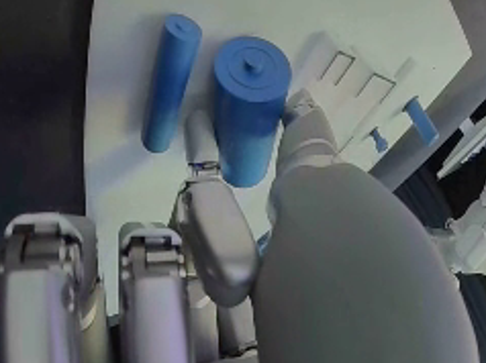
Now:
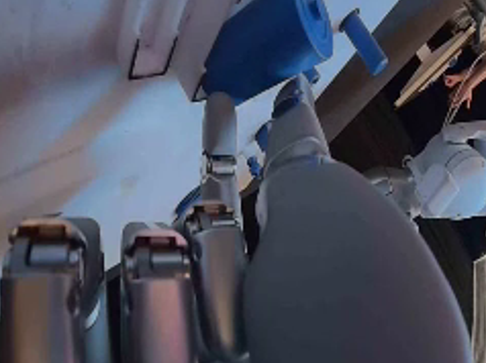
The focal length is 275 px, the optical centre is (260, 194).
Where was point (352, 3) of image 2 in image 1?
[413, 92]
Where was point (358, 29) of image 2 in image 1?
[415, 108]
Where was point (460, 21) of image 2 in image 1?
out of view
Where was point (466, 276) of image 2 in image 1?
out of view
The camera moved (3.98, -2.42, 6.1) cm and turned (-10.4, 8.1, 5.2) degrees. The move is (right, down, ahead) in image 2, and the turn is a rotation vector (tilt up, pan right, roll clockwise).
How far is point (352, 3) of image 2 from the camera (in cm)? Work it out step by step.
In image 1: (413, 92)
Lens distortion: too large to triangulate
Depth by eye ≈ 18.3 cm
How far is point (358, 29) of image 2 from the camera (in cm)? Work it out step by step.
In image 1: (415, 108)
Lens distortion: too large to triangulate
Depth by eye ≈ 18.5 cm
